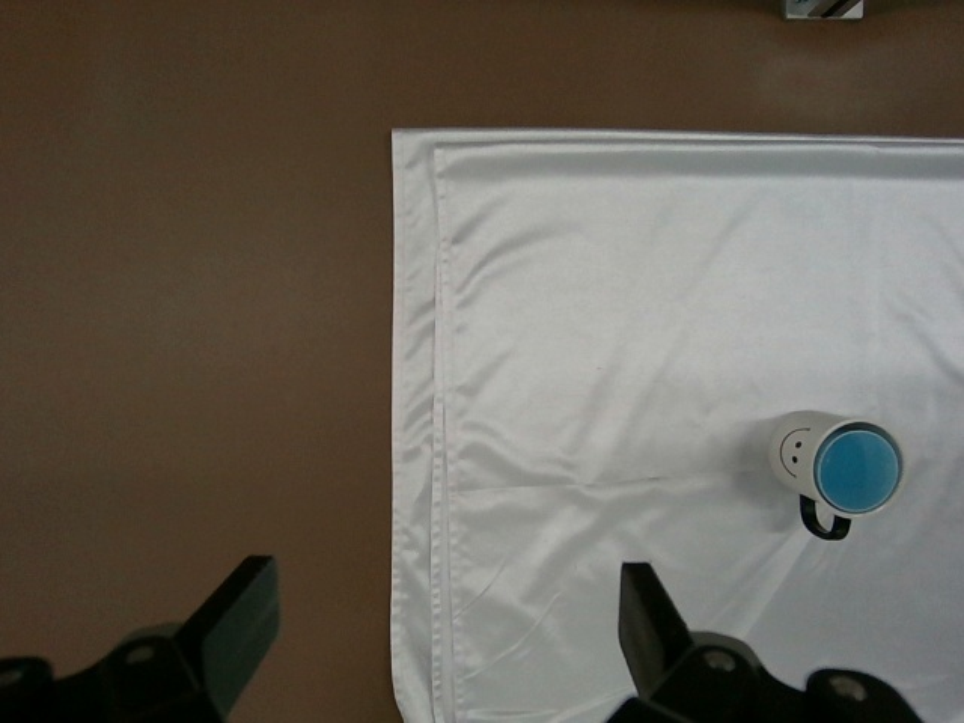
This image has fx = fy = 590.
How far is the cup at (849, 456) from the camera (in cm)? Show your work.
Actual size: about 9.9 cm
Opposite edges: (793, 489), (889, 433)
Apparent size = sqrt((889 - 793)^2 + (489 - 433)^2) = 111 px
Distance from the camera = focal length * actual size / apparent size = 590 * 9.9 / 111 = 52.6 cm
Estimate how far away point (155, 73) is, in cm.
58.4
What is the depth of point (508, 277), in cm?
60.4
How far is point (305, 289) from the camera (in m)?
0.601
